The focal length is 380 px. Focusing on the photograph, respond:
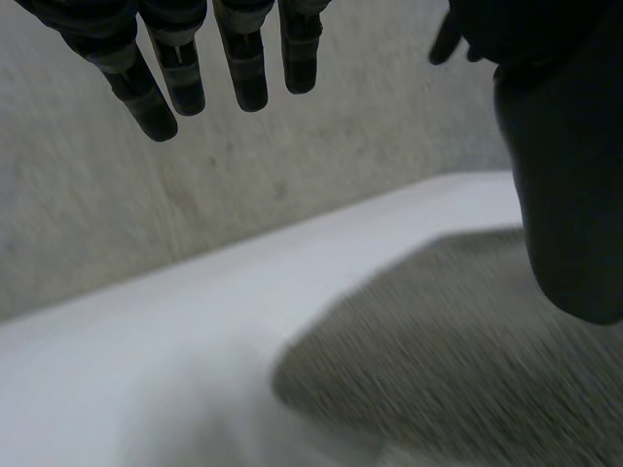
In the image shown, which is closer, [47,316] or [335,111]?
[47,316]

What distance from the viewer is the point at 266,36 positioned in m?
0.67

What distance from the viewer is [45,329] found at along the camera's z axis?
0.45 metres

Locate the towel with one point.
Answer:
(458, 360)

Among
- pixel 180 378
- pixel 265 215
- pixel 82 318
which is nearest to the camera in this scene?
pixel 180 378

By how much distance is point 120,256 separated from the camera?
1.940ft

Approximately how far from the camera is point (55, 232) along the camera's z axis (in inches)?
21.44

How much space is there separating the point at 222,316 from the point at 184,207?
32.6cm

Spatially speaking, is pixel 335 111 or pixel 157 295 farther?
pixel 335 111

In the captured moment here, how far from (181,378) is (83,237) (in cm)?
40.0

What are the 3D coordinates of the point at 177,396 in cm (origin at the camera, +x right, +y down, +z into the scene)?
(-8.7, 10.4, 24.6)

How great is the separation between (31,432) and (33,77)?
0.48m

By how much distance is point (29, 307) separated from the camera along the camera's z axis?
0.54 m

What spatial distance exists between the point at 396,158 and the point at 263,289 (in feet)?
1.82

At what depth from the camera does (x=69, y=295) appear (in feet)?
1.84

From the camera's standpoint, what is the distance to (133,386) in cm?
27.1

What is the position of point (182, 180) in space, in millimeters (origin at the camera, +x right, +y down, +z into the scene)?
(-214, -93, 627)

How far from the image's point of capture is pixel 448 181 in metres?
0.86
